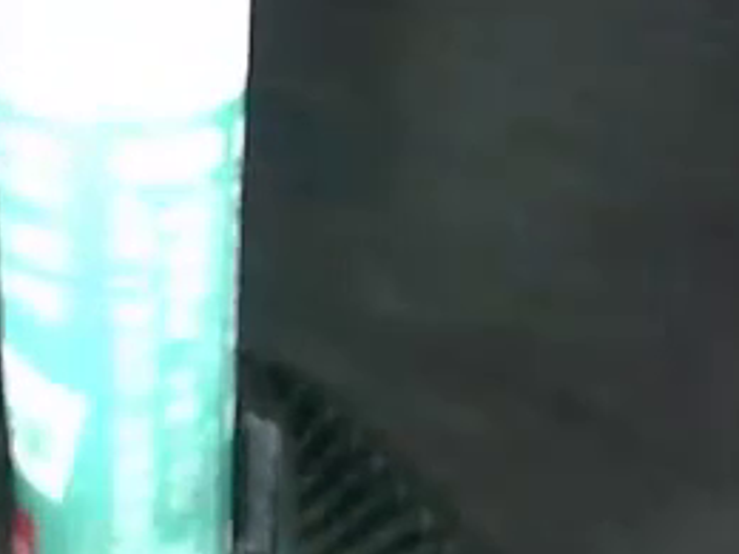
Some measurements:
The additional distance from the camera to the spot at (x=504, y=399), beyond the glue stick seen at (x=112, y=132), is 4.7 centimeters.
A straight line from the glue stick seen at (x=112, y=132) to the spot at (x=441, y=438) would be 6.3 centimeters long.
The image puts the spot at (x=441, y=438) at a depth of 15.0 centimeters.
Of the spot at (x=510, y=132) and the spot at (x=586, y=541), the lower depth value goes to the spot at (x=510, y=132).
The distance between the lens and the spot at (x=416, y=262) is 14.0 centimeters.
The estimated depth of the spot at (x=555, y=188) from the camera is 13.9 centimeters.
The spot at (x=279, y=174) has a depth from the camera of 13.4 centimeters.
